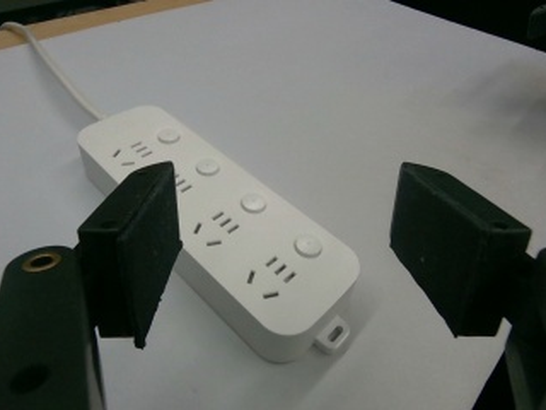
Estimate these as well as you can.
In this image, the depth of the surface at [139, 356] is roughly 18cm.
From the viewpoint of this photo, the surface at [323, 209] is 27cm away.
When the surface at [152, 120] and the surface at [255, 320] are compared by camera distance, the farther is the surface at [152, 120].
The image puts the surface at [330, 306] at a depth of 18cm.
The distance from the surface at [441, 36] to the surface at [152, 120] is 45cm.
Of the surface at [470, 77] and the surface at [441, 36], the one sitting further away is the surface at [441, 36].
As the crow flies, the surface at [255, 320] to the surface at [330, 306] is 4cm.
